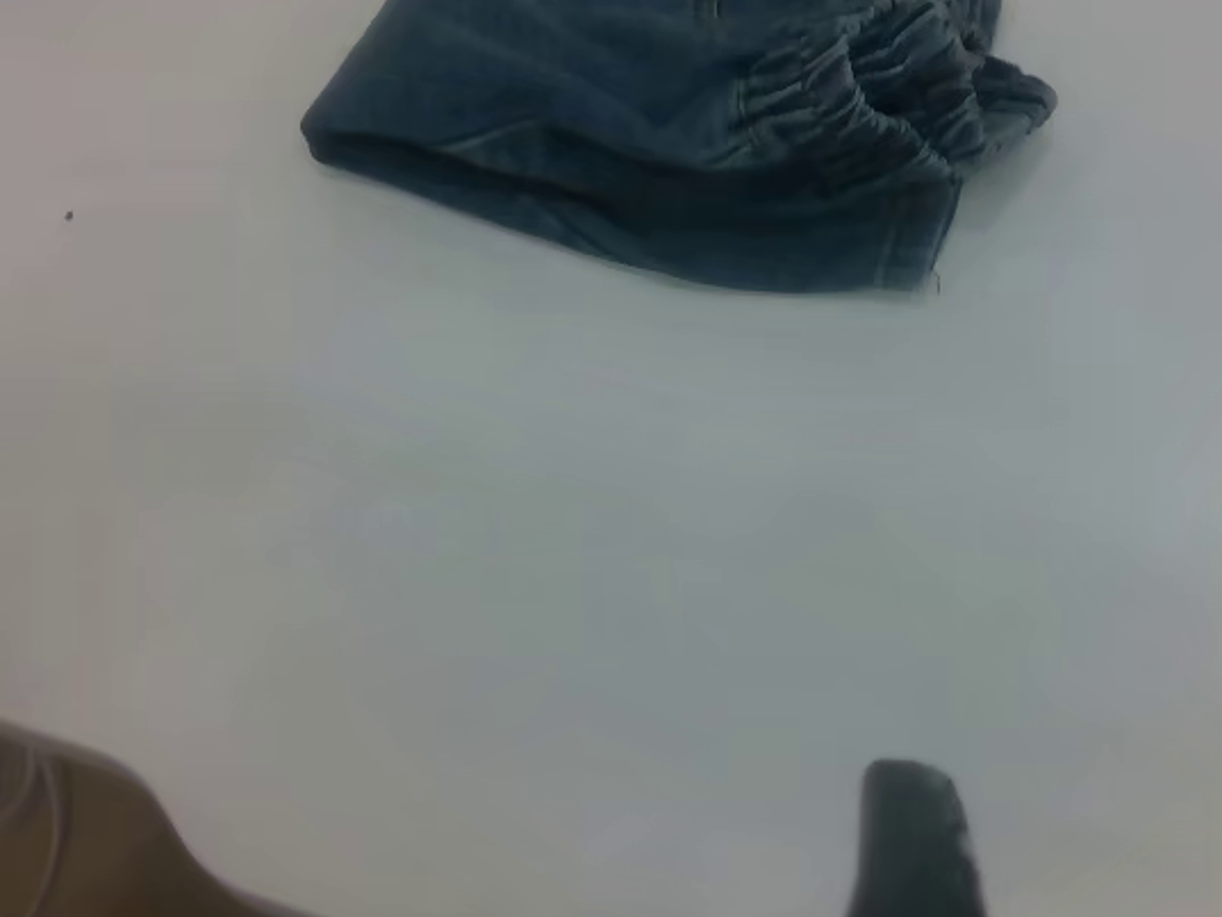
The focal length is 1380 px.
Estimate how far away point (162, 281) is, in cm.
53.6
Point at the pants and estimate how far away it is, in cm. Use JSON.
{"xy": [617, 87], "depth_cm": 51.7}
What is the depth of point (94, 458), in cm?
49.3
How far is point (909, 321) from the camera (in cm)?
52.5
